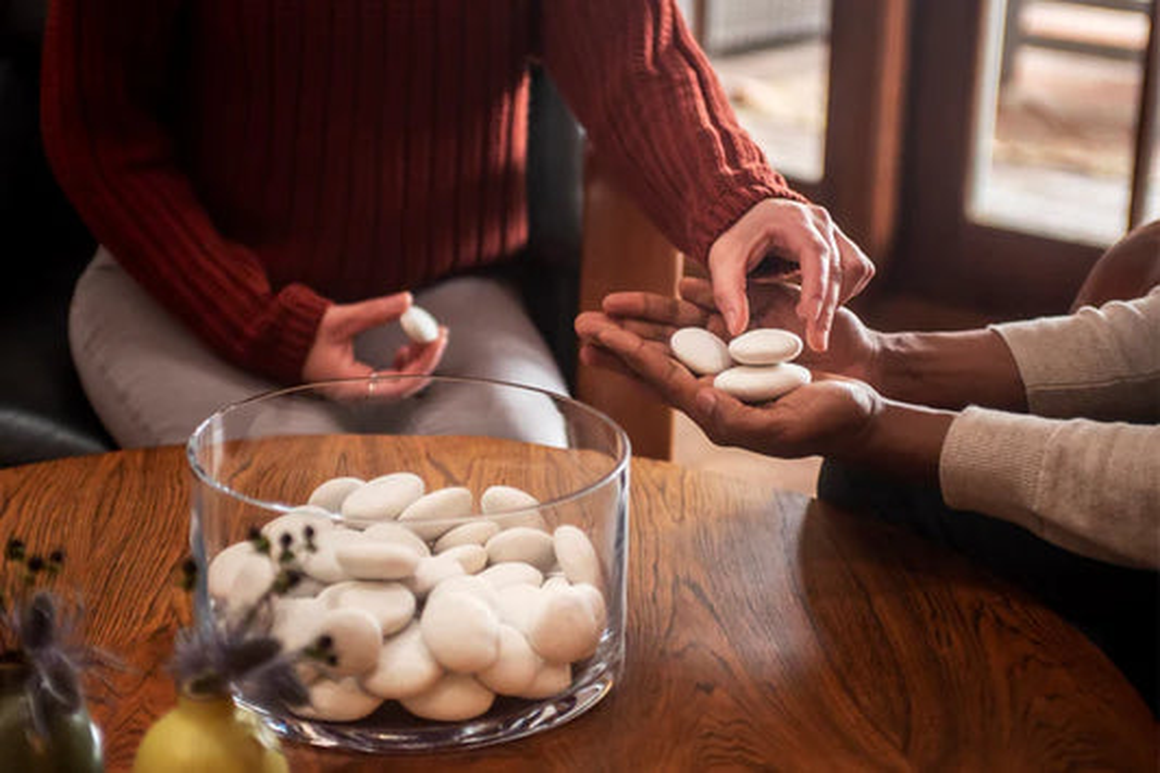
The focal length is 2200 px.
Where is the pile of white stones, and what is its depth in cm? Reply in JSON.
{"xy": [425, 595], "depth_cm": 113.3}
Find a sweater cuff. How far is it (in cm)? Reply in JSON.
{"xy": [995, 464], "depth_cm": 131.7}
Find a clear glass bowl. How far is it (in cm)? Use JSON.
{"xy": [445, 456], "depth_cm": 134.8}
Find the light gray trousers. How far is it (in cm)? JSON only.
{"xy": [201, 384], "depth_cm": 171.1}
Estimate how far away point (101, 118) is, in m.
1.754
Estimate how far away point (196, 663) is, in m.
1.014
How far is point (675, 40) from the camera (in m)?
1.822
